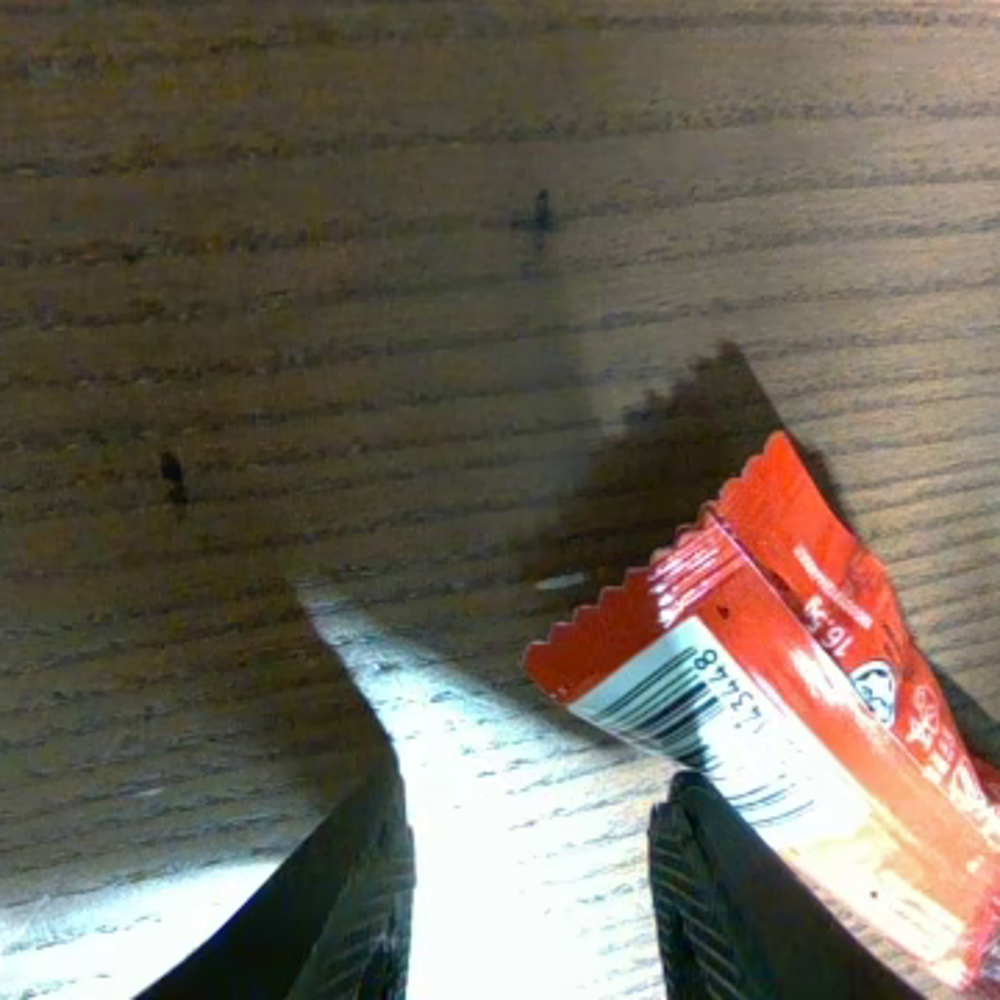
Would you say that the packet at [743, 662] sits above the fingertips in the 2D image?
yes
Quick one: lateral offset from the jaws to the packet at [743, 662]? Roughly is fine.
right 0.02 m
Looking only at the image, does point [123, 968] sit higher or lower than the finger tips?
lower
